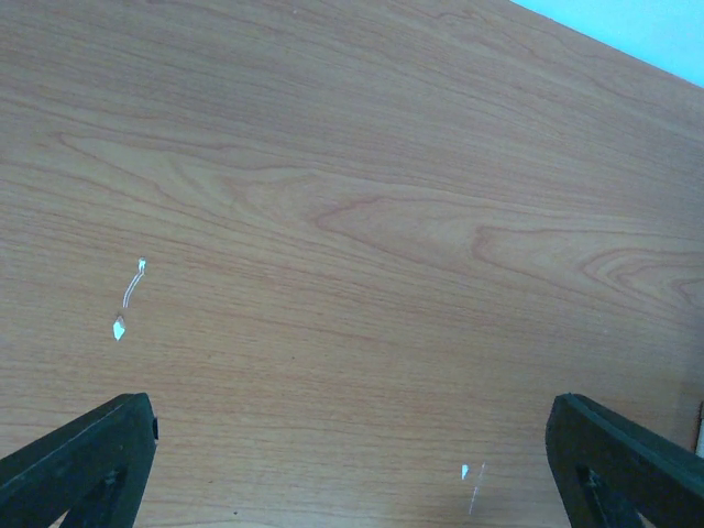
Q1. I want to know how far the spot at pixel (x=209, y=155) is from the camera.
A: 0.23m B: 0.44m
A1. A

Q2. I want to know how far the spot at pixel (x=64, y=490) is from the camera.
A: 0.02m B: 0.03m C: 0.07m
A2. C

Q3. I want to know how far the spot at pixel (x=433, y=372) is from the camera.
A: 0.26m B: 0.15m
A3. A

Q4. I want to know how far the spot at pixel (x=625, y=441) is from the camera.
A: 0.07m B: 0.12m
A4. A

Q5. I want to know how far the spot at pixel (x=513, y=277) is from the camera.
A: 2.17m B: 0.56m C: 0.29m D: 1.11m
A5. C

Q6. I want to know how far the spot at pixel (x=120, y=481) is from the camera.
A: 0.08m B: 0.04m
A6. A

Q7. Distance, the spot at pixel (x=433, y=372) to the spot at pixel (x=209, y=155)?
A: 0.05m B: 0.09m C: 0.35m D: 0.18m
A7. D

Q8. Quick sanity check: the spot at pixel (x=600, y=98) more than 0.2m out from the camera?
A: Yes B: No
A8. A

